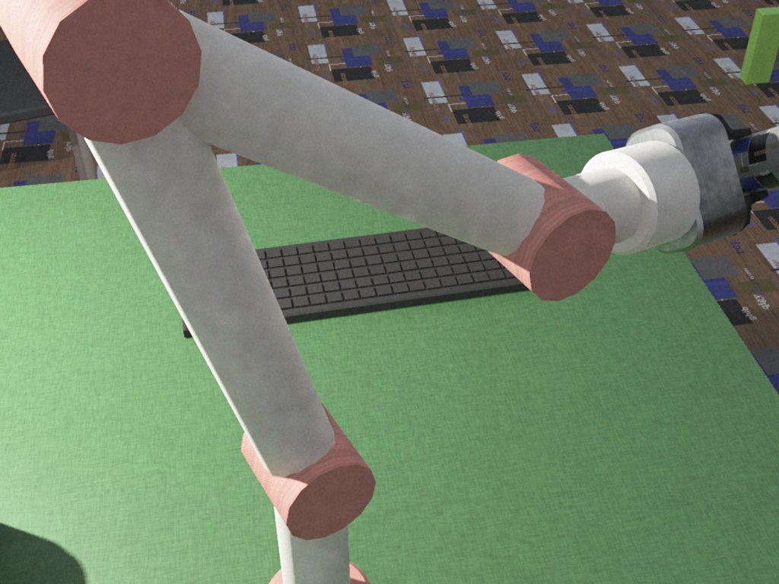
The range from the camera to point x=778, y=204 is 2.808 meters.
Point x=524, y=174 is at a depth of 0.612 meters.
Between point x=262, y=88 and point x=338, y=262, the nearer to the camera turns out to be point x=262, y=88.
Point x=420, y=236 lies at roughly 1.179 meters from the camera.
